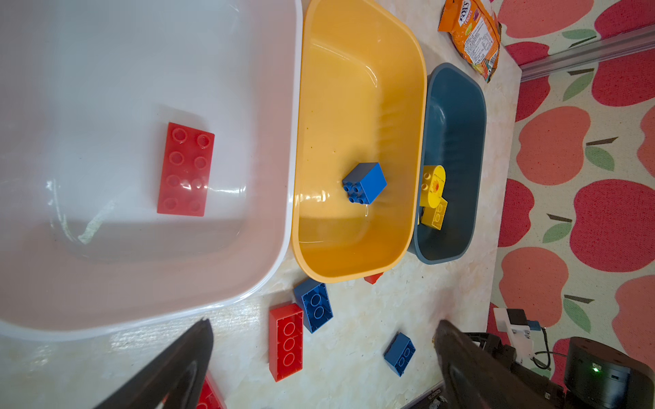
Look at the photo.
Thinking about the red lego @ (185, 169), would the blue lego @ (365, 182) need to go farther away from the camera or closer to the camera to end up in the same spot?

closer

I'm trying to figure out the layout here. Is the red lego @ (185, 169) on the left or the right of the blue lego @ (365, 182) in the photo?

left

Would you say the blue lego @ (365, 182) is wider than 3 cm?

Yes.

